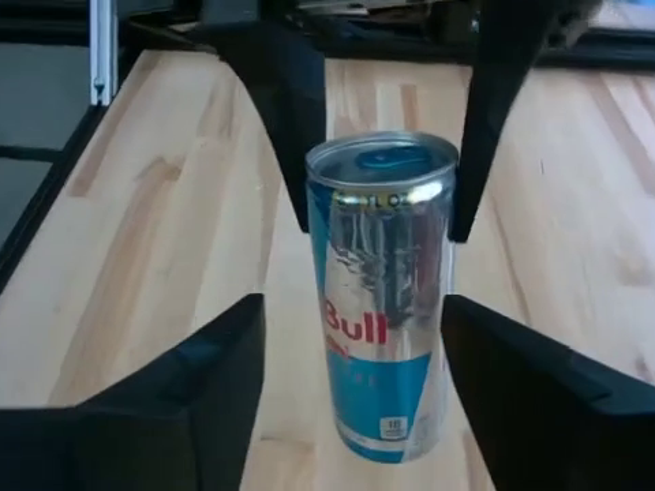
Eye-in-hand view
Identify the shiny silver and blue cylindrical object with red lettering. It is a Red Bull can.
Is the can near (382, 314) within a radius of 0.081 m around the gripper fingertips? yes
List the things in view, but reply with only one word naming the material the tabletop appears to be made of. Wood
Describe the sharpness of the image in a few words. Slightly soft and blurry.
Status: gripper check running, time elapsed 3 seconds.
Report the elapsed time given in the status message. The elapsed time is 3 seconds.
